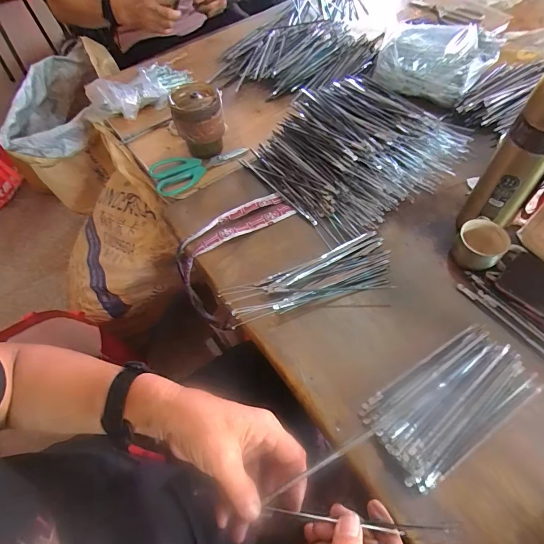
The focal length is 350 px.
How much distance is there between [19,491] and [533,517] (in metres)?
0.45

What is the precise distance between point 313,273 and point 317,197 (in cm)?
13.9

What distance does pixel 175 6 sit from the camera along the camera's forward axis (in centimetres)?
79.6

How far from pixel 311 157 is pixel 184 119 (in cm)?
21.9

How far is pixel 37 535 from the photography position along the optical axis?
0.781ft

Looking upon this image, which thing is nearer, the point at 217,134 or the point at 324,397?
the point at 324,397

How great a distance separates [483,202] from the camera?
0.48 meters

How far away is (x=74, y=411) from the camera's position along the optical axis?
309mm

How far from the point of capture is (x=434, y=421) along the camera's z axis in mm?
378

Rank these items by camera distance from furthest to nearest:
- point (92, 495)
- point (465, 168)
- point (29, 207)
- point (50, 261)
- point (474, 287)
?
point (29, 207)
point (50, 261)
point (465, 168)
point (474, 287)
point (92, 495)

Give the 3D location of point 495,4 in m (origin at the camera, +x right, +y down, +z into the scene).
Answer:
(0.686, -0.821, 1.073)

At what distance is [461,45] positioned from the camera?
0.69 m

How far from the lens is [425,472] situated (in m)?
0.36

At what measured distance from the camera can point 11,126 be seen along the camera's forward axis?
0.91 metres

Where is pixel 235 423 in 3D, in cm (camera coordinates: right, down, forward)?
(-3.0, 12.3, 28.4)

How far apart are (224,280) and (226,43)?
703 millimetres

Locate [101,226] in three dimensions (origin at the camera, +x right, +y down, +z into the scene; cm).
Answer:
(-42.9, -11.4, 88.3)

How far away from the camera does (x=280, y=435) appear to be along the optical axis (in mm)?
293

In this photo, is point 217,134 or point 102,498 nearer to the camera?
point 102,498

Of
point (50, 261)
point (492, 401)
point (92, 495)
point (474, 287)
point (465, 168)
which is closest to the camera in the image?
point (92, 495)

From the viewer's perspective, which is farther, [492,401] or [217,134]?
[217,134]

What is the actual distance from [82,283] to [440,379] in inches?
34.81

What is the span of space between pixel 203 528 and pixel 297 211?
17.37 inches
